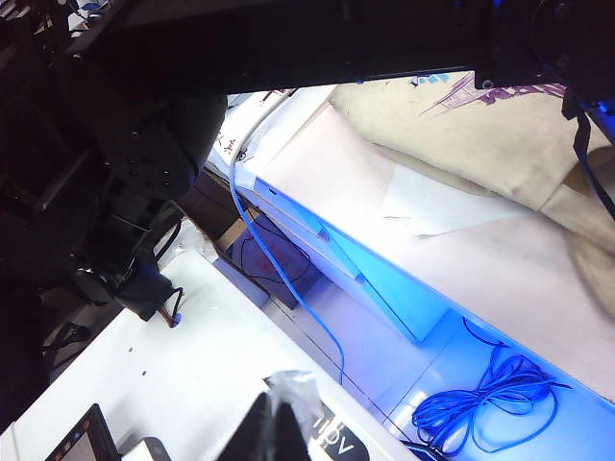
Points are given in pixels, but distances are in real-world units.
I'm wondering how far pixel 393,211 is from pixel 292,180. Approximately 17.7cm
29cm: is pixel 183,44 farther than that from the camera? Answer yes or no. No
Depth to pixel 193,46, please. Approximately 22.5cm
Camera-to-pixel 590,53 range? Approximately 17.4cm
